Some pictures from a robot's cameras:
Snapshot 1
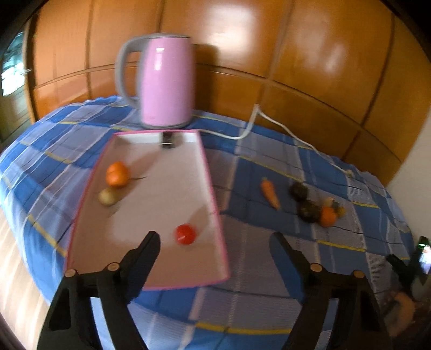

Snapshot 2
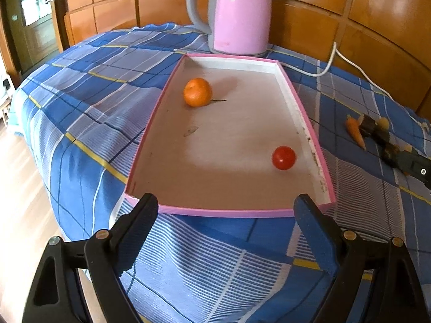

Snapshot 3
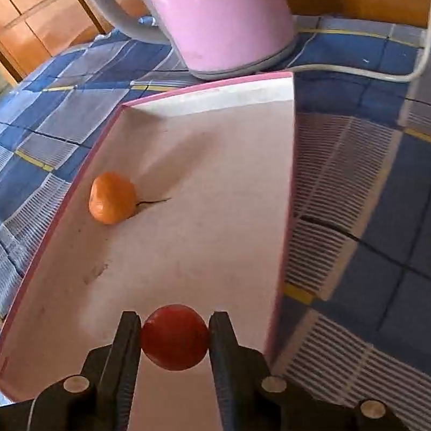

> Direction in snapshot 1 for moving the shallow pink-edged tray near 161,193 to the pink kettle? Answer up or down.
Up.
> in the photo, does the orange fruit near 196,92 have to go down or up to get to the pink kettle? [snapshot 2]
Up.
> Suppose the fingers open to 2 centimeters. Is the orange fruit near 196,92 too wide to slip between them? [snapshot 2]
Yes.
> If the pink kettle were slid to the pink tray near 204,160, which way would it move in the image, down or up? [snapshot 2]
Down.
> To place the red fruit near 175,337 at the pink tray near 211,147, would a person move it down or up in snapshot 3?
Up.
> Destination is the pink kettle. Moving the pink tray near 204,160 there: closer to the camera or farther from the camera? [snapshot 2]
Farther.
